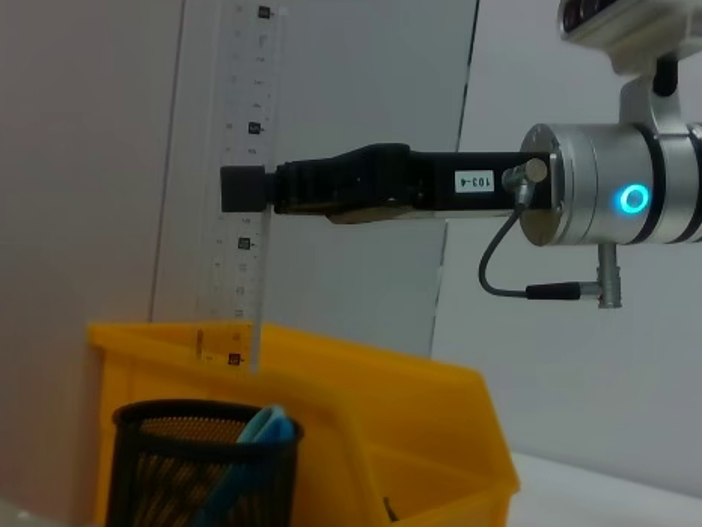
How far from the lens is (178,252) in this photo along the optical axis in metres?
0.589

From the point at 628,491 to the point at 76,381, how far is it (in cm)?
49.2

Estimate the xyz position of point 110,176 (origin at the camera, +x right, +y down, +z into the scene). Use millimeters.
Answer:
(-137, -49, 533)

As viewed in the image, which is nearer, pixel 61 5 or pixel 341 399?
pixel 341 399

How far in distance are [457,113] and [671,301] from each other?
0.272m

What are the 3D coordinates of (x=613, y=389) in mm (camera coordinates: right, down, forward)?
(243, 117, 840)

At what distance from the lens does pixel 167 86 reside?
563 millimetres

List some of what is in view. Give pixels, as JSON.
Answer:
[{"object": "clear ruler", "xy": [250, 97]}]

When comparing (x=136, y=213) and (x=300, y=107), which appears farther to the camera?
(x=300, y=107)

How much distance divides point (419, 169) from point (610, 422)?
1.668 ft

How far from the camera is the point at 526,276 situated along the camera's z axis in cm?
88.1

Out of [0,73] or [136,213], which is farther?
[136,213]

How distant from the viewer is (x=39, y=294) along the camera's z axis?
1.645 feet

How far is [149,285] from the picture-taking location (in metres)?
0.570

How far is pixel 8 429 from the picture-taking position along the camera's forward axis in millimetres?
494

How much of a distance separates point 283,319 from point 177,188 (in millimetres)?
158

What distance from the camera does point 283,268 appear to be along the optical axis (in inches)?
27.08

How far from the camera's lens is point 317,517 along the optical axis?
442 mm
